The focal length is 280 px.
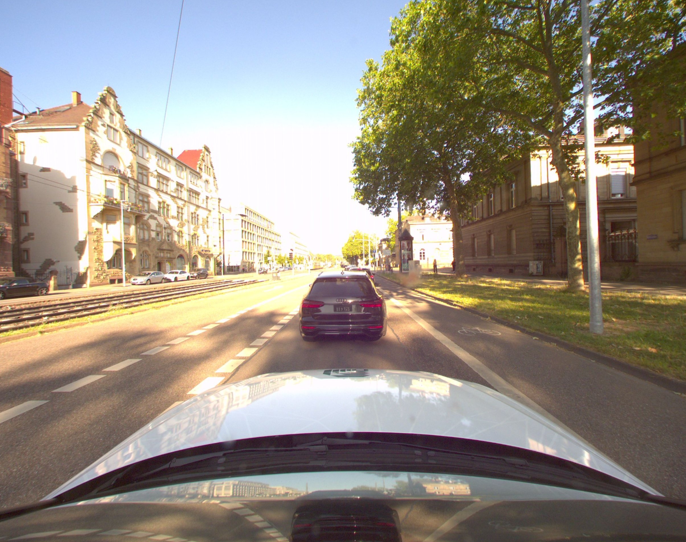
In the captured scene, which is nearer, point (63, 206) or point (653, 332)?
point (653, 332)

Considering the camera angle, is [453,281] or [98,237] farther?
[98,237]

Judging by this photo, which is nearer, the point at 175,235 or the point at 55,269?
the point at 55,269

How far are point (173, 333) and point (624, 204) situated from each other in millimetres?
28968

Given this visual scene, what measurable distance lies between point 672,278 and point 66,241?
44.8 metres

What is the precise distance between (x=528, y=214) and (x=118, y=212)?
3987 cm

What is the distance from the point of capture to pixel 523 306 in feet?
27.0

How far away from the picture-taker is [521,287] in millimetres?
12921

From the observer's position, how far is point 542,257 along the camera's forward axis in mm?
20387

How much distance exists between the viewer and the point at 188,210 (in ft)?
150

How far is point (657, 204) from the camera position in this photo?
12.3 m

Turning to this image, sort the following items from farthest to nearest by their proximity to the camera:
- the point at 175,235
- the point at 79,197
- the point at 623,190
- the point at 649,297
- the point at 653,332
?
the point at 175,235 > the point at 79,197 > the point at 623,190 > the point at 649,297 > the point at 653,332

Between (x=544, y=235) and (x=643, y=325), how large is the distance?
58.9 feet

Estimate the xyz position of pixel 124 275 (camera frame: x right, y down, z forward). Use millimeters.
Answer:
(-22553, 477, 28421)

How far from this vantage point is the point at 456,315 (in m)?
8.26

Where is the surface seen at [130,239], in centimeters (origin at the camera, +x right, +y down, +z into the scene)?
(-2453, -355, 3176)

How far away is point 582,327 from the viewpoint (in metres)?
5.61

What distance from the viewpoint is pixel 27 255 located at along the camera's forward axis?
28.0 meters

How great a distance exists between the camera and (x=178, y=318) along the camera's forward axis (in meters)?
8.27

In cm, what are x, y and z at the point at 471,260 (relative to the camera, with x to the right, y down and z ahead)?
(1448, -121, 3112)

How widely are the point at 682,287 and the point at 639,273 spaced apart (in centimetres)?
358

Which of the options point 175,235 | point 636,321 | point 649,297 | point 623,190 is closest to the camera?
point 636,321

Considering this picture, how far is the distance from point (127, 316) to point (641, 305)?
14.6 m
